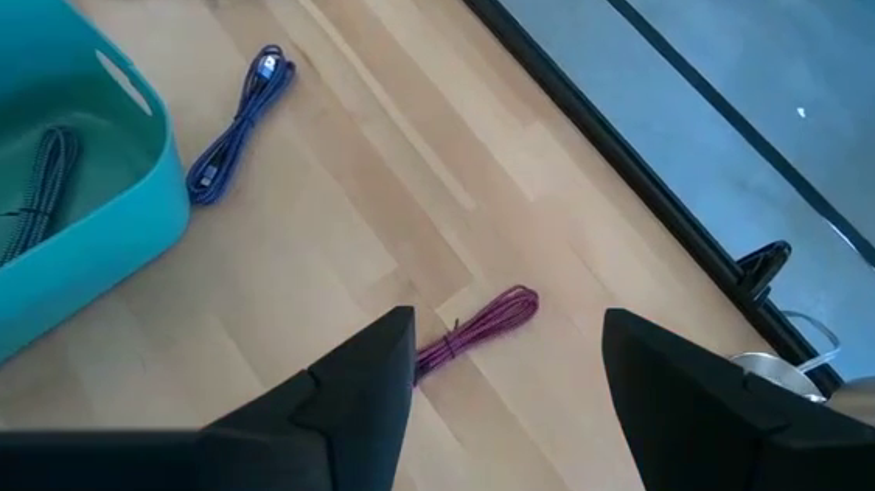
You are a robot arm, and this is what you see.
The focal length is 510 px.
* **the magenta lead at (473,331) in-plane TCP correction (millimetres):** left: 6 / down: 159
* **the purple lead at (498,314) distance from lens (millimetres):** 425
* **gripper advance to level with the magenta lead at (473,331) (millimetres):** 269
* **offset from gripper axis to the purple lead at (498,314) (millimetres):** right: 14 / down: 149
